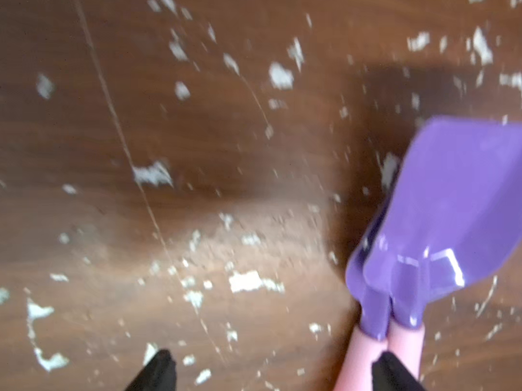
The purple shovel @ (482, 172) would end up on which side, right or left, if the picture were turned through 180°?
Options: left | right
left
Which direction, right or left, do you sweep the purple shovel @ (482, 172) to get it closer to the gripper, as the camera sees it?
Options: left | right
left
